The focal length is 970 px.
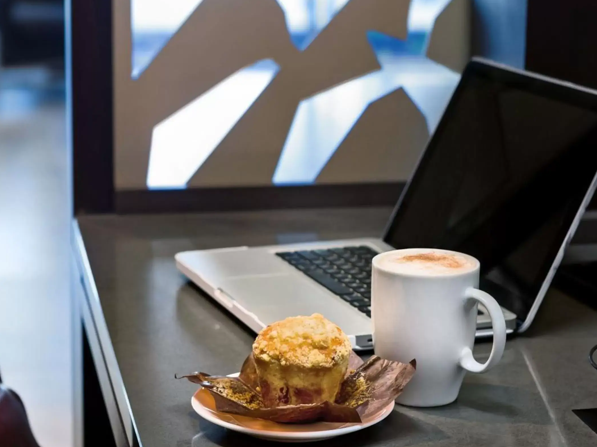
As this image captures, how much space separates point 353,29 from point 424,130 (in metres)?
0.19

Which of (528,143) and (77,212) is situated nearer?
(528,143)

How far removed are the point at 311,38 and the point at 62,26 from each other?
0.62 meters

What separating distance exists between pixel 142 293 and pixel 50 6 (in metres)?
0.94

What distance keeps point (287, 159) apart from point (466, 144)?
1.26 ft

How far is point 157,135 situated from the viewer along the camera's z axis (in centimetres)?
143

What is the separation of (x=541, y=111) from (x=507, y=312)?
0.82 ft

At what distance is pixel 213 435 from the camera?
2.34 ft

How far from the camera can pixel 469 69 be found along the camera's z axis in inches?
47.7

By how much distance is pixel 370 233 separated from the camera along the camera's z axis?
135cm

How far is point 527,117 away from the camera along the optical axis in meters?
1.08

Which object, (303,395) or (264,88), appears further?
(264,88)

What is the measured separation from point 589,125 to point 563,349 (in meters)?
0.23

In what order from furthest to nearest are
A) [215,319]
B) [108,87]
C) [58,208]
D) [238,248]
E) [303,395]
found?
1. [58,208]
2. [108,87]
3. [238,248]
4. [215,319]
5. [303,395]

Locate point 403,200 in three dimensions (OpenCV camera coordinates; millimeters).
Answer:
(134, -29, 1227)

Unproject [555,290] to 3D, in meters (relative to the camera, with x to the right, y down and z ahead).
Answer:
(0.30, 0.08, 1.10)

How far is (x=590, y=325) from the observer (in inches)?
38.5

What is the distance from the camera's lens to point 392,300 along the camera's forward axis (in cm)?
74

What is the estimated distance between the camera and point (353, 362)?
767 mm

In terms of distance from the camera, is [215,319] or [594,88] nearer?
[215,319]

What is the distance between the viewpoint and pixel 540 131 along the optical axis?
105cm

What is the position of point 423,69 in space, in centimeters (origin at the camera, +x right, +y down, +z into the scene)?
(19, -24, 149)

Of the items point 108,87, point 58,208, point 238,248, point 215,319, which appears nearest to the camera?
point 215,319
